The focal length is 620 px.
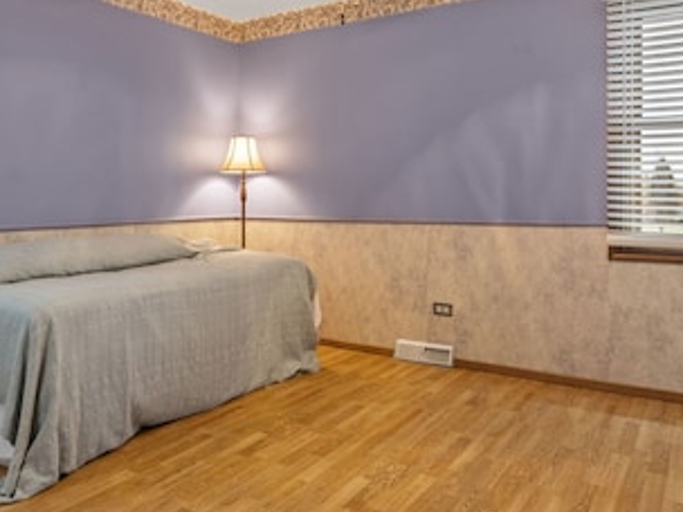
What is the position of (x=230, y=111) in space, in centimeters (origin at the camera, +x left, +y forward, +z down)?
(91, 487, -119)

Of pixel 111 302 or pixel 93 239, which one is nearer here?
pixel 111 302

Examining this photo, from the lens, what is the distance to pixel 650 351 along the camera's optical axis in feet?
11.8

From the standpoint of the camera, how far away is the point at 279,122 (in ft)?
15.6

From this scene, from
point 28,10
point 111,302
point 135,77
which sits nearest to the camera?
point 111,302

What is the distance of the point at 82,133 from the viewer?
3.69 m

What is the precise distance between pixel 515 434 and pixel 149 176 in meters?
2.79

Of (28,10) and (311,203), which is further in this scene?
(311,203)

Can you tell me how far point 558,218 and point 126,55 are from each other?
2.94m

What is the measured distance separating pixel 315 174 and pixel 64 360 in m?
2.58

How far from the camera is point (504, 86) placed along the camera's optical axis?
3860mm

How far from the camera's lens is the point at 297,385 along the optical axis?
12.2 feet

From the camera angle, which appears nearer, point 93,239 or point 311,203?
point 93,239

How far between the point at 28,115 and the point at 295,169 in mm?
1980

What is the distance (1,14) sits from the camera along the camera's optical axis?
318 cm

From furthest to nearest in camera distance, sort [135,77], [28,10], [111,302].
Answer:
[135,77]
[28,10]
[111,302]

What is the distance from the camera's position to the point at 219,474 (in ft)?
8.40

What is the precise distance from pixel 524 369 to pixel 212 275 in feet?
6.52

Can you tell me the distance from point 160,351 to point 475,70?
258cm

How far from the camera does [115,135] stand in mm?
3916

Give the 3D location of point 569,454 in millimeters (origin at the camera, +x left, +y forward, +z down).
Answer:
(-970, 2844, 836)

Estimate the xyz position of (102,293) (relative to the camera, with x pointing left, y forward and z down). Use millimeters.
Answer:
(1081, 2750, 156)

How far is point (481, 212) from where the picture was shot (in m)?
4.02
